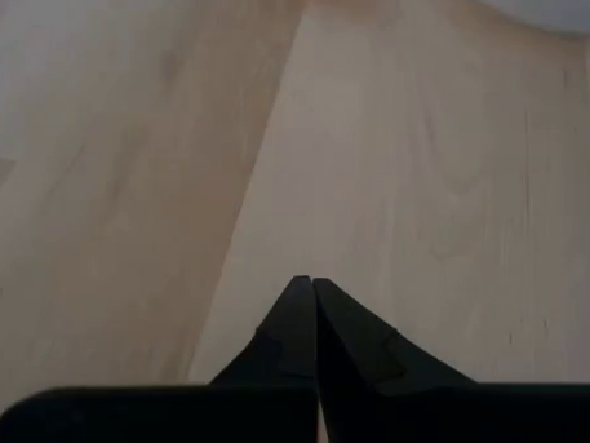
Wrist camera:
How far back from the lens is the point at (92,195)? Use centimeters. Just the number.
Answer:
14.9
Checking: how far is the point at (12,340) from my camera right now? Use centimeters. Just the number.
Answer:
12.7
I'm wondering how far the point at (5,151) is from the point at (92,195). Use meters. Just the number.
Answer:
0.042
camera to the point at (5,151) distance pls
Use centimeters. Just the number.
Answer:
15.5
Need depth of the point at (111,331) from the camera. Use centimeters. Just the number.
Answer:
12.9
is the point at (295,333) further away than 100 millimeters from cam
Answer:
no
